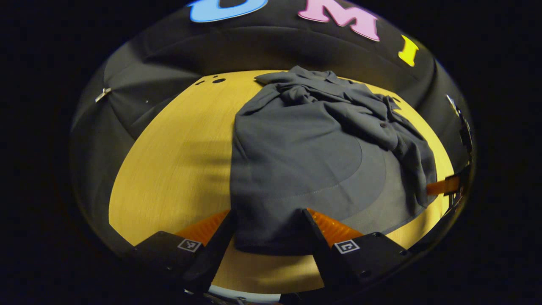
The yellow wooden table at (178, 161) and the dark grey button shirt at (297, 152) are 18.9 centimeters apart.
Going straight from pixel (172, 192) to pixel (270, 187) covers 14.0 centimeters.
Pixel (343, 203) and pixel (291, 195) sit about 6.7 centimeters from each other.
Of the dark grey button shirt at (297, 152) and pixel (228, 101), the one sitting further away is pixel (228, 101).
Relative to the camera, the yellow wooden table at (178, 161) sits at a depth of 18.7 centimeters.
The scene depth at pixel (172, 192) is 15.0 centimeters.
